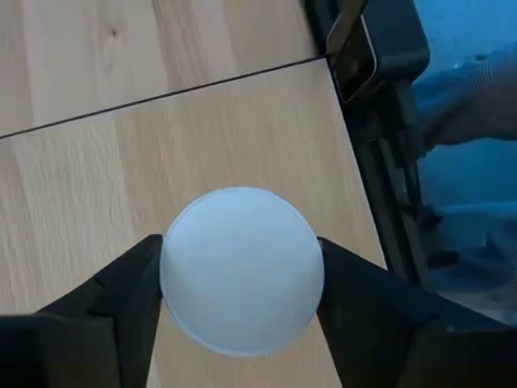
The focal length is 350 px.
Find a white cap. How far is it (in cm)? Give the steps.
Pixel: (241, 265)
Edges: (242, 188), (242, 356)
Span in pixels = 356 − 188 = 168 px
Actual span ≈ 4.5 cm
Depth = focal length × actual span / span in pixels = 350 × 4.5 / 168 = 9.4 cm
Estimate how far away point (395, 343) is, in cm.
6.5
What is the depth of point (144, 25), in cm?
23.9
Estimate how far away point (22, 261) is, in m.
0.17
